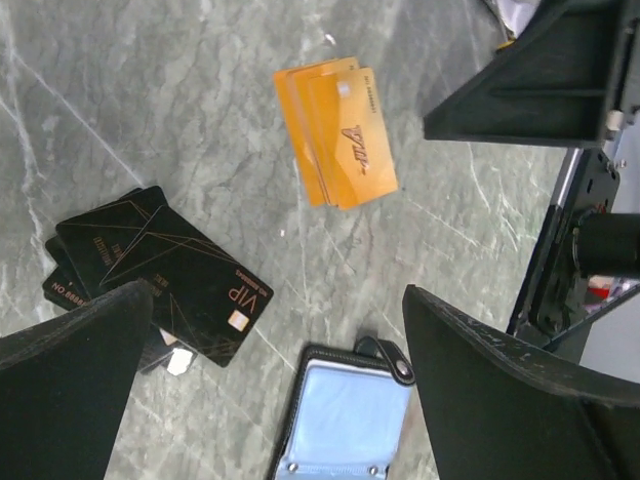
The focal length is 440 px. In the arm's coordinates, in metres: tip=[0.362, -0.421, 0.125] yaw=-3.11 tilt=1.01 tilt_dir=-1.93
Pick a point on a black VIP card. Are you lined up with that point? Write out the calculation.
Black VIP card: at (213, 297)
Spot straight below the gripper: (182, 274)
Error right in the picture ≈ 0.018 m
Error up in the picture ≈ -0.014 m
Picture right, in the arm's axes = (cos(yaw), sin(yaw)) = (cos(-3.11), sin(-3.11)) = (-1.000, -0.032)
Picture up, in the arm's axes = (-sin(yaw), cos(yaw)) = (0.032, -1.000)
Move = error right × picture right + error up × picture up = 0.018 × (-1.000, -0.032) + (-0.014) × (0.032, -1.000) = (-0.018, 0.013) m
Goal = tip + move = (0.362, -0.421) + (-0.018, 0.013) = (0.344, -0.408) m
Distance to move = √((-0.018)² + 0.013²) = 0.022 m
Lined up (within 0.02 m)? 0.022 ≥ 0.02, so no
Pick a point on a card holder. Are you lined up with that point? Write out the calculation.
Card holder: at (337, 441)
Spot straight below the gripper: (182, 274)
Error right in the picture ≈ 0.107 m
Error up in the picture ≈ -0.113 m
Picture right, in the arm's axes = (cos(yaw), sin(yaw)) = (cos(-3.11), sin(-3.11)) = (-1.000, -0.032)
Picture up, in the arm's axes = (-sin(yaw), cos(yaw)) = (0.032, -1.000)
Move = error right × picture right + error up × picture up = 0.107 × (-1.000, -0.032) + (-0.113) × (0.032, -1.000) = (-0.111, 0.110) m
Goal = tip + move = (0.362, -0.421) + (-0.111, 0.110) = (0.251, -0.311) m
Distance to move = √((-0.111)² + 0.110²) = 0.156 m
Lined up (within 0.02 m)? 0.156 ≥ 0.02, so no
